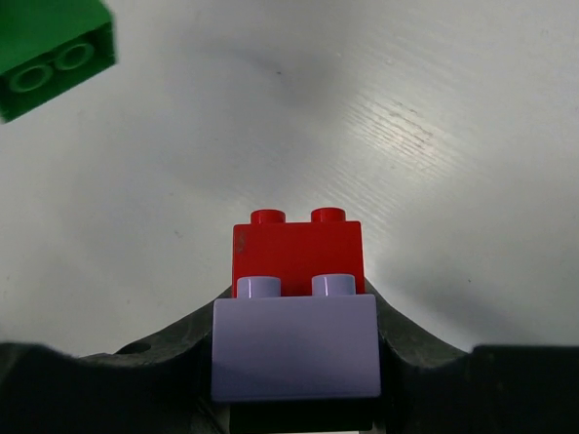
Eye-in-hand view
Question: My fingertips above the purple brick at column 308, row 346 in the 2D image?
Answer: yes

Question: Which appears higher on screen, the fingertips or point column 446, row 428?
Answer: the fingertips

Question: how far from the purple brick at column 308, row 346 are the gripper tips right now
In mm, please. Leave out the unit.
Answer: 67

